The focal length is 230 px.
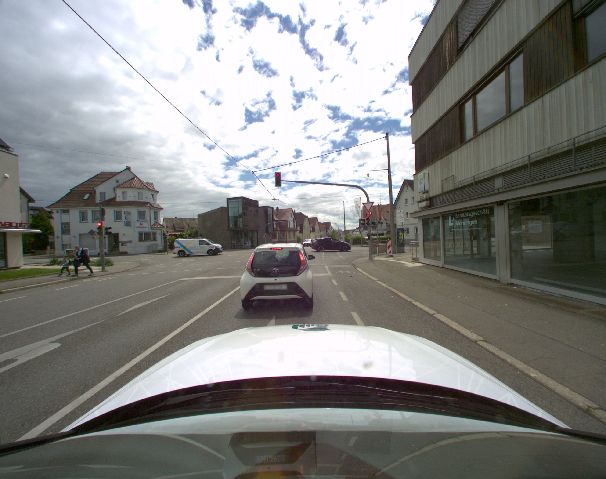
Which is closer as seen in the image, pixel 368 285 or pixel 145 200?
pixel 368 285

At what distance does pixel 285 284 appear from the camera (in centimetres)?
484

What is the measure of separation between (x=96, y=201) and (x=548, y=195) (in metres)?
47.5

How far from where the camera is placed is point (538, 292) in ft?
17.6

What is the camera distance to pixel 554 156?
16.6 feet

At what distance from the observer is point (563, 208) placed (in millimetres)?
8890

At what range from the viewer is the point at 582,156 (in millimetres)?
4481

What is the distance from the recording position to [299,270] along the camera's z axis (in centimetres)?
500

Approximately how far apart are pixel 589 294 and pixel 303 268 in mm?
5690

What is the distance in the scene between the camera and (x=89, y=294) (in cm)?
776

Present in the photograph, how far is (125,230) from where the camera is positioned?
3455 cm

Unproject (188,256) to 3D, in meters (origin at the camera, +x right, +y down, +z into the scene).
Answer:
(-13.04, 2.04, 24.94)

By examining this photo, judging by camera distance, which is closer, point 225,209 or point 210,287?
point 210,287

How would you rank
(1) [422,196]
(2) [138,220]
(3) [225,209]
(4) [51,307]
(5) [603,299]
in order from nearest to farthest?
(5) [603,299] → (4) [51,307] → (1) [422,196] → (2) [138,220] → (3) [225,209]

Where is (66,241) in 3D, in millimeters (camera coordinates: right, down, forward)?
(-35999, 430, 33852)

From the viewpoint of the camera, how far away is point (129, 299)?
651 cm

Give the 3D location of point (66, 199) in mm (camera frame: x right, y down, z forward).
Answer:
(-36413, -5830, 34280)

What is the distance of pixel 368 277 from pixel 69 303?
956cm

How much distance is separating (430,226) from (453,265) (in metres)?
2.34

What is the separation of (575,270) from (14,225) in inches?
1097

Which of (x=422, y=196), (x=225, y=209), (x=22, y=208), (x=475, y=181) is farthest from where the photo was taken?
(x=225, y=209)

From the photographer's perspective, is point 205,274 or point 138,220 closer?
point 205,274

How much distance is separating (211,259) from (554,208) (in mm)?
22363
